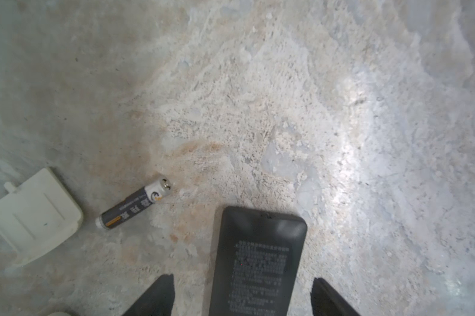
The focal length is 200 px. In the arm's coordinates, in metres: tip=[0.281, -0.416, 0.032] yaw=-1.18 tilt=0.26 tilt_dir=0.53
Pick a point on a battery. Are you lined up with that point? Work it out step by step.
Battery: pixel (151, 193)
Where the gripper would land: (242, 265)
Error right in the picture ~ -0.045 m
Error up in the picture ~ 0.037 m
Picture right, in the arm's axes = (cos(yaw), sin(yaw)) = (cos(-1.18), sin(-1.18)) = (0.381, -0.925)
Picture up, in the arm's axes = (-sin(yaw), cos(yaw)) = (0.925, 0.381)
Move = error right * picture right + error up * picture up = -0.045 * (0.381, -0.925) + 0.037 * (0.925, 0.381) = (0.017, 0.056) m
New position = tip + move = (0.281, -0.416) + (0.017, 0.056) = (0.298, -0.360) m
Length of the move = sqrt(0.017**2 + 0.056**2) = 0.059 m
Lined up (within 0.02 m)? 0.059 >= 0.02, so no
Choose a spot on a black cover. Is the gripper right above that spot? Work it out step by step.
Black cover: pixel (262, 238)
Where the gripper would land: (242, 265)
Error right in the picture ~ 0.011 m
Error up in the picture ~ 0.015 m
Picture right, in the arm's axes = (cos(yaw), sin(yaw)) = (cos(-1.18), sin(-1.18)) = (0.381, -0.925)
Picture up, in the arm's axes = (-sin(yaw), cos(yaw)) = (0.925, 0.381)
Move = error right * picture right + error up * picture up = 0.011 * (0.381, -0.925) + 0.015 * (0.925, 0.381) = (0.018, -0.004) m
New position = tip + move = (0.281, -0.416) + (0.018, -0.004) = (0.299, -0.420) m
Length of the move = sqrt(0.018**2 + (-0.004)**2) = 0.018 m
Lined up (within 0.02 m)? 0.018 < 0.02, so yes
